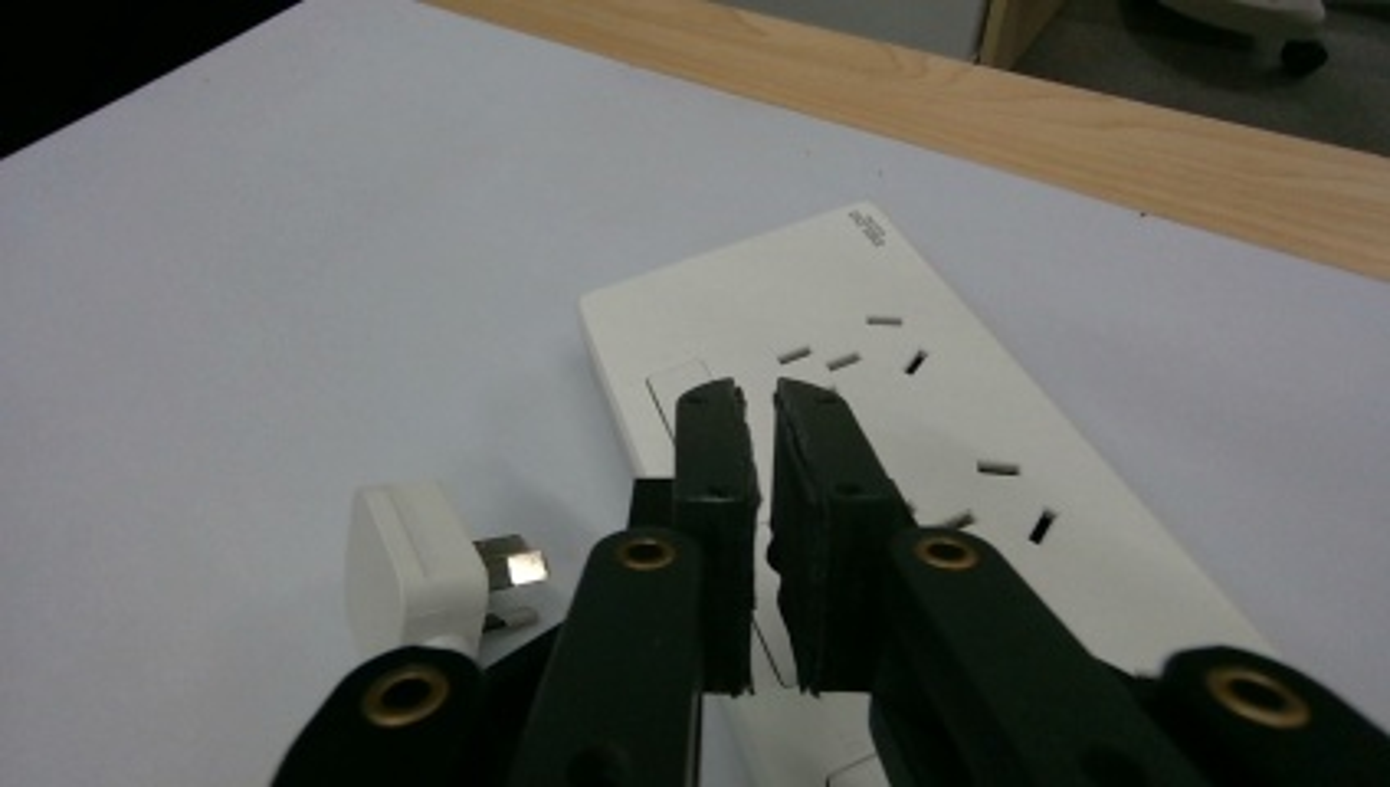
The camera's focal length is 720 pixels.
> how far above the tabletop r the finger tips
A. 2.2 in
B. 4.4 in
A.
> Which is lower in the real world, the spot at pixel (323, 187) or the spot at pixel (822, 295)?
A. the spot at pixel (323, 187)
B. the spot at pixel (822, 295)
A.
